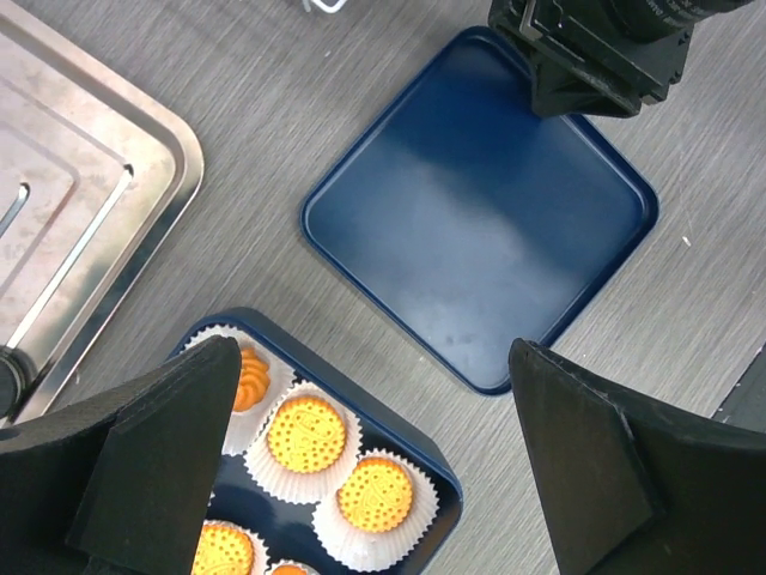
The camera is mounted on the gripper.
How wide is the orange cookie near x=376, y=496 where the fingers would close on it? I need it in mm. 45 mm
Based on this photo, what's the distance between the blue lid near x=480, y=216 and the dark blue dish near x=283, y=524? I need it in mm. 239 mm
